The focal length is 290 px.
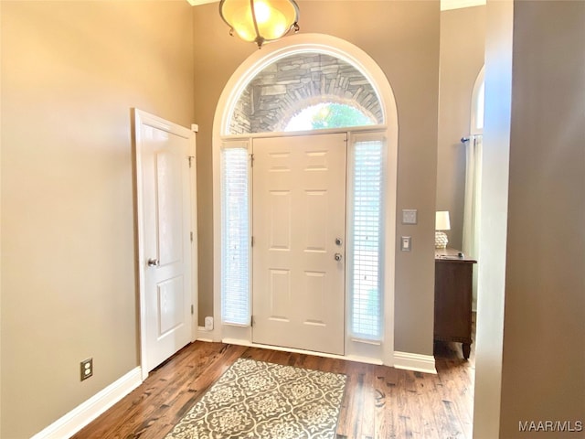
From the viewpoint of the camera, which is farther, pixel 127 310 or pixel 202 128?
pixel 202 128

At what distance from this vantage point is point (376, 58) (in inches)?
98.6

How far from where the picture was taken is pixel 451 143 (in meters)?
3.69

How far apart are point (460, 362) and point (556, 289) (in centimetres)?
233

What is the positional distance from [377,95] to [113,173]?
225 cm

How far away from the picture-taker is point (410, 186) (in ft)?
8.10

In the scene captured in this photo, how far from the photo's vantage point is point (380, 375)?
7.91 feet

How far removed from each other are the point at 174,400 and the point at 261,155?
215 cm

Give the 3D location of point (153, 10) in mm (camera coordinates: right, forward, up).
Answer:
(-1178, 2412, 1765)

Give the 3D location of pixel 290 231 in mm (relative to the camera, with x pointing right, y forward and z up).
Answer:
(-22, 2789, -121)

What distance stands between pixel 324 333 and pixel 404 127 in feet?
6.61

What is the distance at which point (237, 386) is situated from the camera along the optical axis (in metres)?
2.24

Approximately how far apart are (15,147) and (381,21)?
2.77 m

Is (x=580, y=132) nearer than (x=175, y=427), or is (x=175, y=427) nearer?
(x=580, y=132)

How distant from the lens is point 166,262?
260 cm

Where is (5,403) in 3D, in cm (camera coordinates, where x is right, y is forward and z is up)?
(-146, 146, -94)

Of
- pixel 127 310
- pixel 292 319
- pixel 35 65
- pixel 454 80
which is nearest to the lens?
pixel 35 65

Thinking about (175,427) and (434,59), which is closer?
(175,427)

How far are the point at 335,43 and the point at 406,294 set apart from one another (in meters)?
2.33

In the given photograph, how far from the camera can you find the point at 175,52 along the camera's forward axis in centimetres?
269

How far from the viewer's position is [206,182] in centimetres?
296

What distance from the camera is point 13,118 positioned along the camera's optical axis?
1.47 m

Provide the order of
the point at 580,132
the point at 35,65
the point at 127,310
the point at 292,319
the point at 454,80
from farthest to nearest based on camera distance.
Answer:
the point at 454,80, the point at 292,319, the point at 127,310, the point at 35,65, the point at 580,132
